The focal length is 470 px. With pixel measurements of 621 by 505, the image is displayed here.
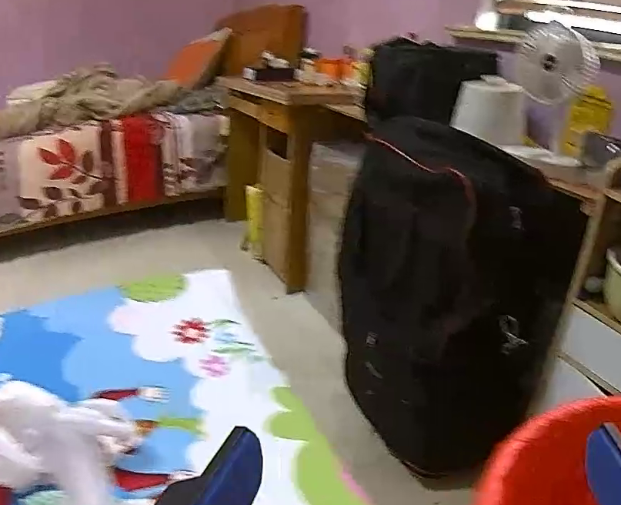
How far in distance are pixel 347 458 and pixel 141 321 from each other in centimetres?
75.1

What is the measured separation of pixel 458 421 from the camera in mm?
867

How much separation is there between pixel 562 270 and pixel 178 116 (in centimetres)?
195.2

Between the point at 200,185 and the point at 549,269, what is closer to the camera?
the point at 549,269

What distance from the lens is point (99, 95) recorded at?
2.562 m

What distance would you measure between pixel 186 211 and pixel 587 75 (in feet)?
6.975

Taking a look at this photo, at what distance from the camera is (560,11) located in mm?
980

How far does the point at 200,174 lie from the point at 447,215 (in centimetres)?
169.8

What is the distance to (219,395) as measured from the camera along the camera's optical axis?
0.373m

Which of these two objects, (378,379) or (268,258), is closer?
(378,379)

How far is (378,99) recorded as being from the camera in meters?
1.069

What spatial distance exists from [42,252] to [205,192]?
87.2 cm

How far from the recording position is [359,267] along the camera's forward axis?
1.011 meters

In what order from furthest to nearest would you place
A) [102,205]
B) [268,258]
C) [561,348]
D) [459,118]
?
[102,205], [268,258], [459,118], [561,348]

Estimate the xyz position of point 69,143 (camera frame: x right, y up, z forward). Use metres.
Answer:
(-1.118, 0.508, 1.929)

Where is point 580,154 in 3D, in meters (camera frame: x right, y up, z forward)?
(0.517, 0.209, 0.813)

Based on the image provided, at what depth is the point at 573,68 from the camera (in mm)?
717

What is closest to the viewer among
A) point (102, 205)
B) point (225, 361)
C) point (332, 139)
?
point (225, 361)

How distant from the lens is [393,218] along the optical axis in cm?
87.1

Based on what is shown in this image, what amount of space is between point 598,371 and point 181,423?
683 millimetres

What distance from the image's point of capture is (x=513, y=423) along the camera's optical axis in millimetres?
892

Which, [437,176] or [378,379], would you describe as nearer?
[437,176]

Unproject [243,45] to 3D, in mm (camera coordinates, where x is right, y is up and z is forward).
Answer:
(-461, 1256, 2696)
